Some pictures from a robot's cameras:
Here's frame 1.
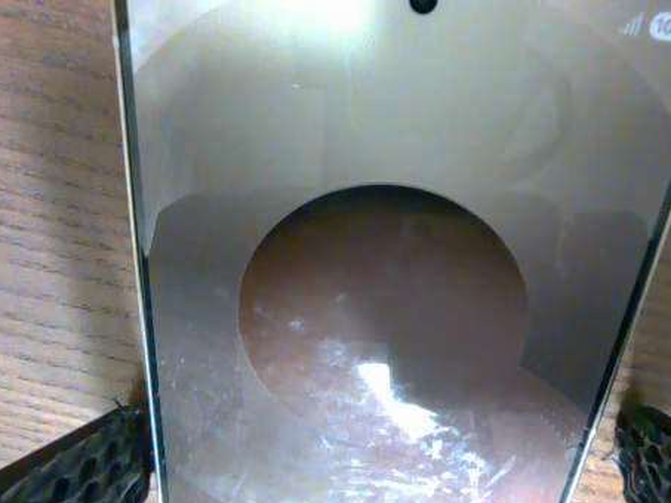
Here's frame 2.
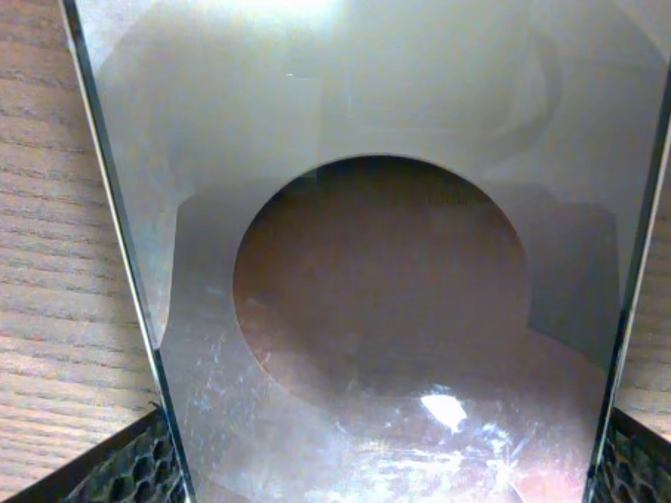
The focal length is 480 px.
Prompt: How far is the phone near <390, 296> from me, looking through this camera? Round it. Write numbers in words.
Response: eight centimetres

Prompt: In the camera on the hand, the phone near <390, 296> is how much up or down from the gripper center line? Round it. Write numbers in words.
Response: three centimetres up

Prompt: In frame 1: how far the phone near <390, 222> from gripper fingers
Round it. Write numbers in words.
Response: five centimetres

